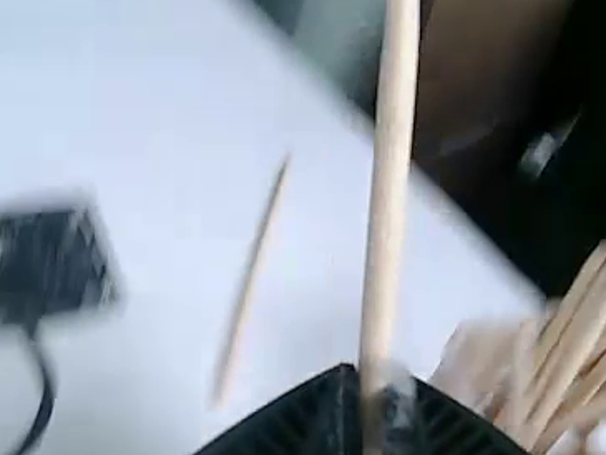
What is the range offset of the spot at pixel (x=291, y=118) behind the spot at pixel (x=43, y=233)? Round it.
14 cm.
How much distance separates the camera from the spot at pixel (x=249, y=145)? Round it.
51 cm.
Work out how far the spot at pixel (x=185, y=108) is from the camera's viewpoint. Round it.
52 cm.
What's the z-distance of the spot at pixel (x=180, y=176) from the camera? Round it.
48 cm.
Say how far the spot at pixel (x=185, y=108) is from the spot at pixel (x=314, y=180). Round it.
10 cm.
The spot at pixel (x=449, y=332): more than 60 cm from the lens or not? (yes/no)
No.
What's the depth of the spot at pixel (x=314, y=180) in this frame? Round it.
51 cm.
